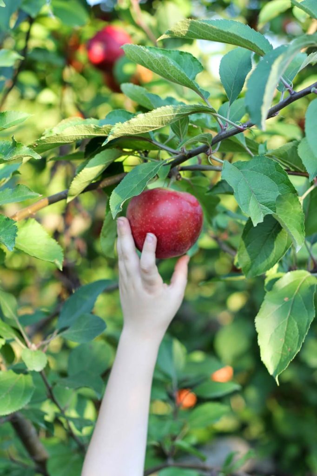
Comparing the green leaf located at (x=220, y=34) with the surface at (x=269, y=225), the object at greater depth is the surface at (x=269, y=225).
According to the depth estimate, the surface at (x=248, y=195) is 32 inches from the camera.
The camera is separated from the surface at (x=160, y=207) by 37 inches.
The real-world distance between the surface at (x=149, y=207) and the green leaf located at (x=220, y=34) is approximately 9 inches.
